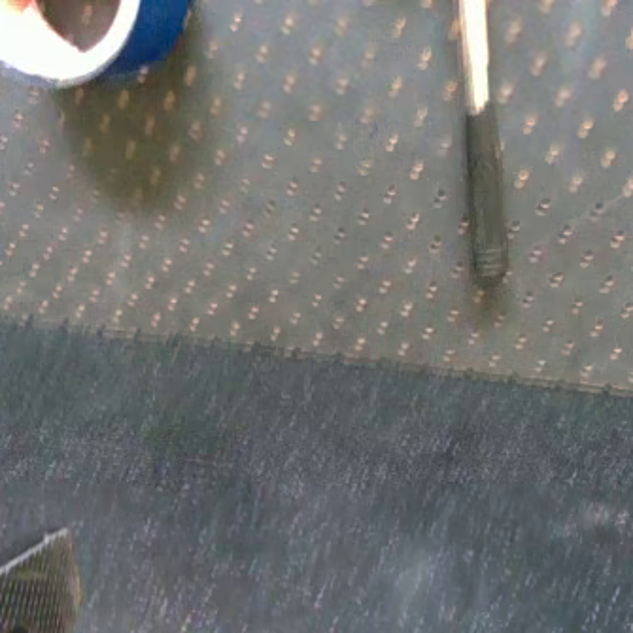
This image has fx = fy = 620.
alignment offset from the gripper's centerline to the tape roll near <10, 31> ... 16.4 cm left and 6.8 cm up.
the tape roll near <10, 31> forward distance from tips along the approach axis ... 23.3 cm.
